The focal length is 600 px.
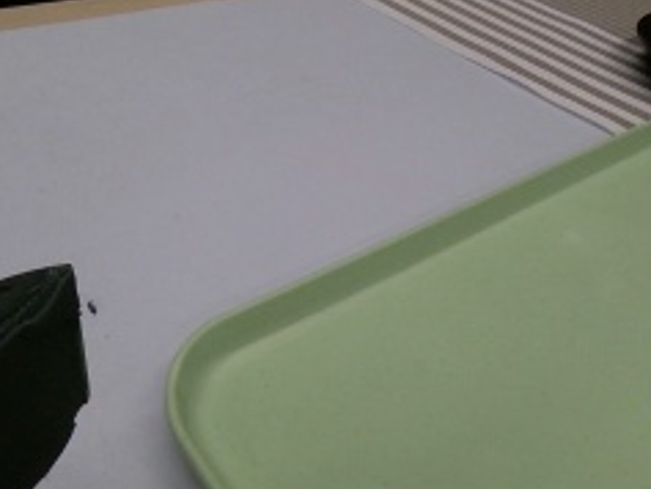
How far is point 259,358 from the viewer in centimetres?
19.8

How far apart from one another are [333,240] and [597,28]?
36.3cm

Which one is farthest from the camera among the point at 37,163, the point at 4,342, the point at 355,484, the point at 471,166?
the point at 471,166

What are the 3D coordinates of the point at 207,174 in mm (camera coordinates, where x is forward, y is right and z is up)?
(283, -55, 32)

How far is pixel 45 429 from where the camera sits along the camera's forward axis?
77 millimetres

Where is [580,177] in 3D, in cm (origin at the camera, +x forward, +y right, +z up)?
(29.9, 12.8, 3.3)

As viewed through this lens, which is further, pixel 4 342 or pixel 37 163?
pixel 37 163

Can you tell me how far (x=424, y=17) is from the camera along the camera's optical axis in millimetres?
465

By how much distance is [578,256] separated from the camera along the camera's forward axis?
254mm

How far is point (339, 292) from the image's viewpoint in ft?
0.727

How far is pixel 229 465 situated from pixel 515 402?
0.309ft

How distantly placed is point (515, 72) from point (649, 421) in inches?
10.80

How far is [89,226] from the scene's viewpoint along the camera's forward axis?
0.247 metres

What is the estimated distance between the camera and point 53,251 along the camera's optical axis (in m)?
0.234

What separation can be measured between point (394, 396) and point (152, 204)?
0.453 feet

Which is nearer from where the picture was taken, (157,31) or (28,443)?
(28,443)

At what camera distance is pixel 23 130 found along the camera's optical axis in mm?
300

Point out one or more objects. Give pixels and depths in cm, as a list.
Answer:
- white board [94, 141]: 29.6 cm
